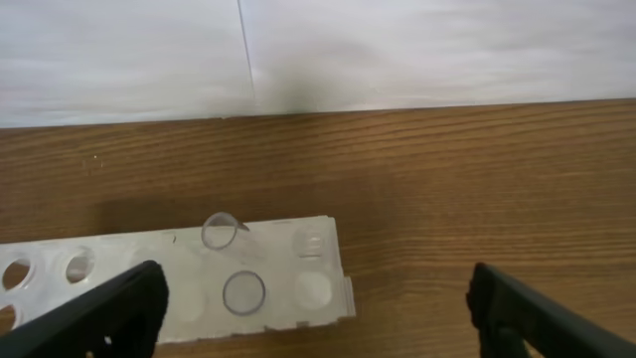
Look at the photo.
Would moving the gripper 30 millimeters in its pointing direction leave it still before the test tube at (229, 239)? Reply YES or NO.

YES.

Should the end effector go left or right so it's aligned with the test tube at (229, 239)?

Left.

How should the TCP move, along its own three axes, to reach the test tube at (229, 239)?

50 millimeters left; 40 millimeters down; 70 millimeters forward.

